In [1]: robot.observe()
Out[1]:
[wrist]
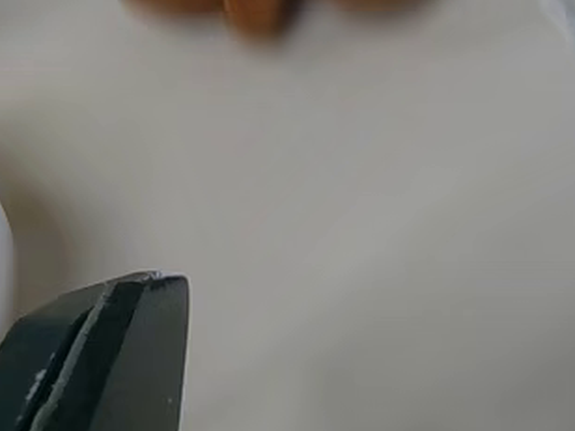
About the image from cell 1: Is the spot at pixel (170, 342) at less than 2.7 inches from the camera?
No
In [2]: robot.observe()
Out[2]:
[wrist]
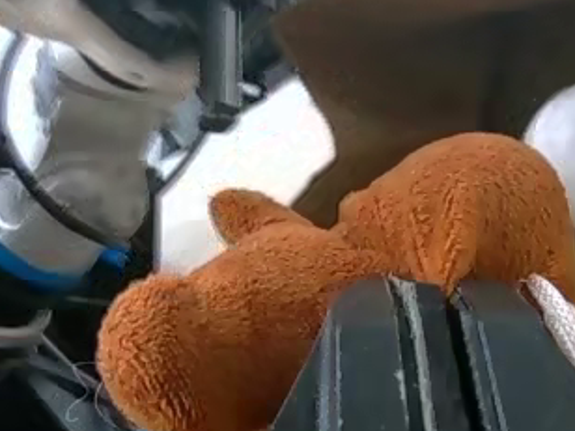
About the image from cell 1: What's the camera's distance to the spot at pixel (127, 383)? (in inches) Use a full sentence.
In camera coordinates, the spot at pixel (127, 383) has a depth of 2.9 inches.
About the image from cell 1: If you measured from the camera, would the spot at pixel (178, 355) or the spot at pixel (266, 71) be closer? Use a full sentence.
Of the spot at pixel (178, 355) and the spot at pixel (266, 71), the shallower in depth is the spot at pixel (178, 355).
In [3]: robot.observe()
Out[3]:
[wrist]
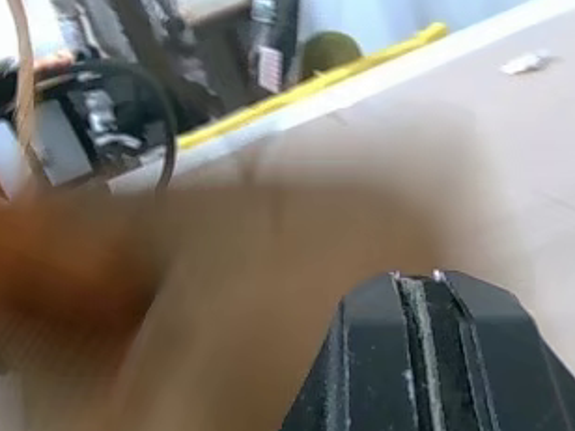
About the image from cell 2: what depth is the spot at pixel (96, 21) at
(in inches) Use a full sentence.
From the lens, the spot at pixel (96, 21) is about 9.9 inches away.
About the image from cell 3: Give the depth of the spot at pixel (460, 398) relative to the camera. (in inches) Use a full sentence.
Relative to the camera, the spot at pixel (460, 398) sits at a depth of 2.6 inches.
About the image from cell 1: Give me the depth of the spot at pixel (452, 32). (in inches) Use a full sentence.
The z-distance from the camera to the spot at pixel (452, 32) is 8.3 inches.
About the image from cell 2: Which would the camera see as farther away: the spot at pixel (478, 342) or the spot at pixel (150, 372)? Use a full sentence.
Seen from the camera, of the spot at pixel (478, 342) and the spot at pixel (150, 372) the further one is the spot at pixel (150, 372).
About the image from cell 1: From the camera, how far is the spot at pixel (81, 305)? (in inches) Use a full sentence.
The spot at pixel (81, 305) is at a depth of 3.0 inches.
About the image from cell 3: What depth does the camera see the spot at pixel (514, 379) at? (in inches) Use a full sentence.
The depth of the spot at pixel (514, 379) is 2.6 inches.
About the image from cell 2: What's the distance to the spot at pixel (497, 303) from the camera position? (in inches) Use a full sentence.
The camera's distance to the spot at pixel (497, 303) comes out to 3.0 inches.
